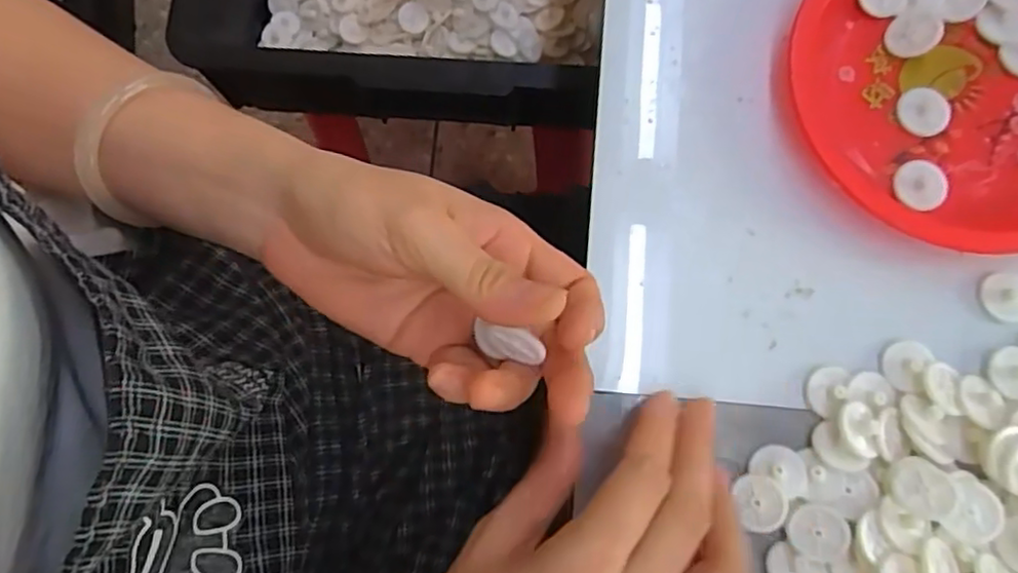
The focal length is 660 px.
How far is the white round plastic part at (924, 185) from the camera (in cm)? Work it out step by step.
Endpoints: (892, 185), (948, 185)
Physical span: about 2.5 cm
Span in pixels = 948 - 892 = 56 px
Distance = focal length * physical span / span in pixels = 660 * 2.5 / 56 = 29.5 cm
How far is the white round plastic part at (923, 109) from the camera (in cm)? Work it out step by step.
Endpoints: (895, 112), (952, 112)
Physical span: about 2.5 cm
Span in pixels = 952 - 895 = 57 px
Distance = focal length * physical span / span in pixels = 660 * 2.5 / 57 = 28.9 cm
